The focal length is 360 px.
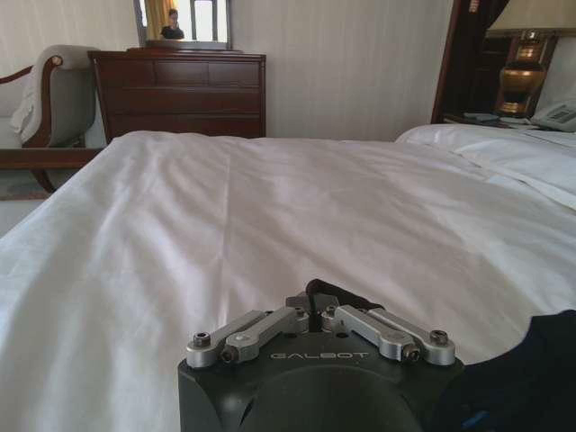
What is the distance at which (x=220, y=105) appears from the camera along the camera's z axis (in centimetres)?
254.4

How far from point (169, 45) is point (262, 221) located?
2702 mm

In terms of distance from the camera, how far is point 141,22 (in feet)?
8.645

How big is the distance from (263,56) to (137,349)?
97.35 inches

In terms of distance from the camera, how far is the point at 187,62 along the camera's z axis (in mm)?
2404

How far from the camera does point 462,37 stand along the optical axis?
2.864 m

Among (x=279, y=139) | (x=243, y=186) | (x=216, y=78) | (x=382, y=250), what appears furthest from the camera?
(x=216, y=78)

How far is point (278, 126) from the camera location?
3.140m

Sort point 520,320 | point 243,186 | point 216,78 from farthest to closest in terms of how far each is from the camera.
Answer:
point 216,78
point 243,186
point 520,320

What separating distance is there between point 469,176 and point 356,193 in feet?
1.141

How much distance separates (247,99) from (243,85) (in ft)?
0.335

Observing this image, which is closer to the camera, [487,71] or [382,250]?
[382,250]

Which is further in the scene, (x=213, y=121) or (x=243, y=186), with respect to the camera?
(x=213, y=121)

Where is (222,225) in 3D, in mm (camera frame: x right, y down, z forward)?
(-106, 8, 560)

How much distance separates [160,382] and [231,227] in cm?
28.5

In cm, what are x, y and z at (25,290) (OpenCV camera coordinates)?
(-30.9, 8.2, 40.9)

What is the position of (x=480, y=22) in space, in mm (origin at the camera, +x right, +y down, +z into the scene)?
(1515, -1574, 2791)

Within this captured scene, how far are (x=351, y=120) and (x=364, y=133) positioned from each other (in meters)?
0.179

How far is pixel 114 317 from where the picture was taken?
380 millimetres

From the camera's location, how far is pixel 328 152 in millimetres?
1029

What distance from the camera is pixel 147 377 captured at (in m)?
0.308

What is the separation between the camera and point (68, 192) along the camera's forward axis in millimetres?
716

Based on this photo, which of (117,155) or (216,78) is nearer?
(117,155)
